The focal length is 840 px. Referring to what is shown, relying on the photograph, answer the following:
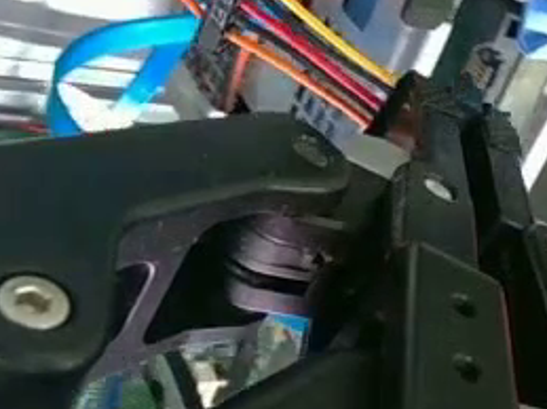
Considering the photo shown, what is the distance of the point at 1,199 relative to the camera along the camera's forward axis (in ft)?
0.269

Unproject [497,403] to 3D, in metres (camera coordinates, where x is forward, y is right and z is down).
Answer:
(0.078, 0.021, 0.019)

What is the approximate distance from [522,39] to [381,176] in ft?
0.213

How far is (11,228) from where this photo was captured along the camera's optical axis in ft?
0.260

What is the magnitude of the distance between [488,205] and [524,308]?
2.4 cm

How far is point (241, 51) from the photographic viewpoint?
0.243 m

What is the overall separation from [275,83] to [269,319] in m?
0.130

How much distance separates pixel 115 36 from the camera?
0.184 m

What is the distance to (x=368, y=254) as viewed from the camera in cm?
11.4

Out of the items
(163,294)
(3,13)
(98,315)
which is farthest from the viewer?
(3,13)

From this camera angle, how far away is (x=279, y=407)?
0.078 metres

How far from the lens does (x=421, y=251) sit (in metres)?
0.096

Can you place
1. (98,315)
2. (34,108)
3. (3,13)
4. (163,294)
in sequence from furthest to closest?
(34,108), (3,13), (163,294), (98,315)

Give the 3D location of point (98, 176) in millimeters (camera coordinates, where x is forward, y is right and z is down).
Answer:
(91, -18, -3)

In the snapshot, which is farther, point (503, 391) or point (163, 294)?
point (163, 294)

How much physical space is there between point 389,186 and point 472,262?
0.060ft

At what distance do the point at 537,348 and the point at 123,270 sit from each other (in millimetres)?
52

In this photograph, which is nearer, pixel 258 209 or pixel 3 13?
pixel 258 209

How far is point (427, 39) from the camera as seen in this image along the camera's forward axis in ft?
0.569

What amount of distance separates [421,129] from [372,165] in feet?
0.055

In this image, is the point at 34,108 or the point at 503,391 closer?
the point at 503,391

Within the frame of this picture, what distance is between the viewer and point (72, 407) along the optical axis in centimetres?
7.4

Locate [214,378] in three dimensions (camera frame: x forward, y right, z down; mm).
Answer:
(409, -27, 83)
